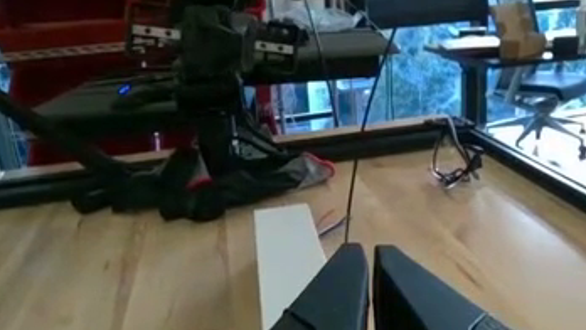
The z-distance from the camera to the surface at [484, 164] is 70.7 centimetres.
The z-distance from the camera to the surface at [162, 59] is 58.9 centimetres.
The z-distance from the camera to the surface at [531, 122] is 328.4 centimetres.
